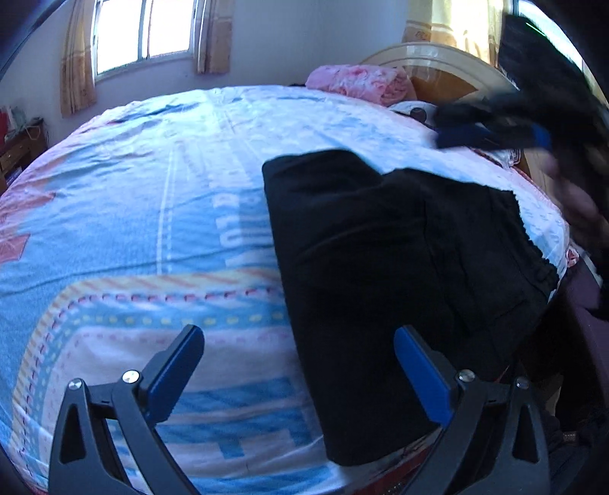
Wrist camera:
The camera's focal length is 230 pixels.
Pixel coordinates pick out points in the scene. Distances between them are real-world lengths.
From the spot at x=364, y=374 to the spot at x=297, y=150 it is 12.2 inches.
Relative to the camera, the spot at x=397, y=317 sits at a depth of 4.4 inches.
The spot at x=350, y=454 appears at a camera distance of 3.0 inches.
